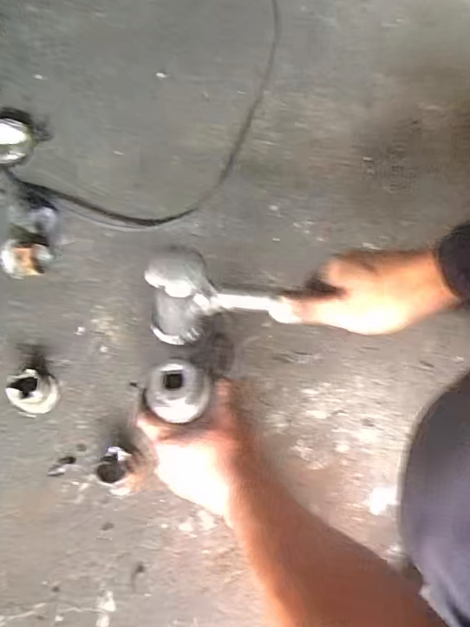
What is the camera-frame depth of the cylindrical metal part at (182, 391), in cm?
50.2
